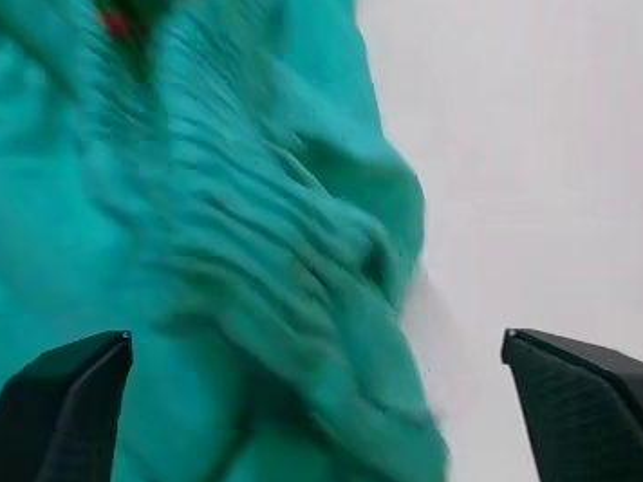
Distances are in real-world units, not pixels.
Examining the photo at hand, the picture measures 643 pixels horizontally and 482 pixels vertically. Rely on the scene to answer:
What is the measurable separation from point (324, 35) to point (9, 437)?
0.152 metres

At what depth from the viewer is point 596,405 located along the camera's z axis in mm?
83

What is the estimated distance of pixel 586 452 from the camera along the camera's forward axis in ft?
0.278

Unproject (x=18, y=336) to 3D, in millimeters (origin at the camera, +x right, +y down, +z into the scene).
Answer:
(-62, 19, 139)

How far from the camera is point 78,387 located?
0.077 meters

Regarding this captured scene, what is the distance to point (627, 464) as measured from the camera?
2.98 inches

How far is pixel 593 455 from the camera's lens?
0.083 meters

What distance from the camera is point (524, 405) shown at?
10.4 cm

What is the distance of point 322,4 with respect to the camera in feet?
0.658

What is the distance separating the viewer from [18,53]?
163 millimetres

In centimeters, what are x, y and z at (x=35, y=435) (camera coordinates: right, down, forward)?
(-2.8, 1.9, 6.7)

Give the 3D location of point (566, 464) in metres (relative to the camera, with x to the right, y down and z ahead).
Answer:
(0.030, 0.028, 0.090)

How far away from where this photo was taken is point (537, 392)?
9.9cm
